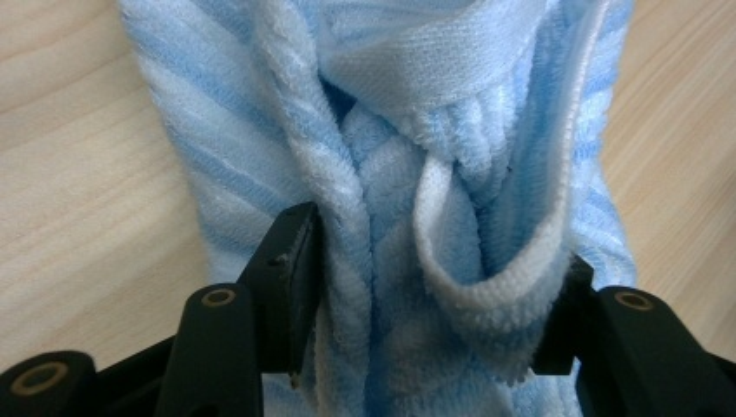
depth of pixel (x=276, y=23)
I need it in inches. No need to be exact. Somewhere near 4 in.
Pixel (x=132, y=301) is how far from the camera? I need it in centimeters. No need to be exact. Approximately 12 cm.
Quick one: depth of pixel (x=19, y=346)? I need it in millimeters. 108 mm, roughly.
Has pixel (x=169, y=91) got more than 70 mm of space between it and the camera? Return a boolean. True
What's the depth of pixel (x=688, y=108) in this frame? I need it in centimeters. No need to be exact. Roughly 20 cm from the viewpoint.
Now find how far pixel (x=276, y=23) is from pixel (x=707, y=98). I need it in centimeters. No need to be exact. I get 23 cm.
